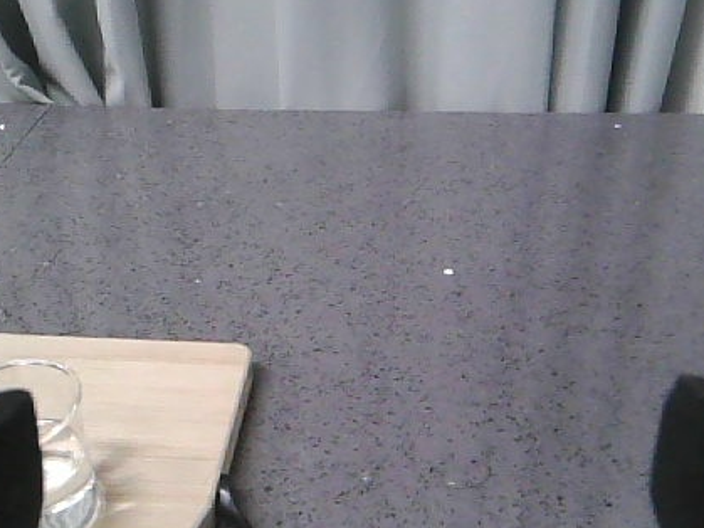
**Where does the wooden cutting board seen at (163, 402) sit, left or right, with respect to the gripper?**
left

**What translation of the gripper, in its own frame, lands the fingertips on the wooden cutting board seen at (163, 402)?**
89 mm to the left / 146 mm down / 235 mm forward

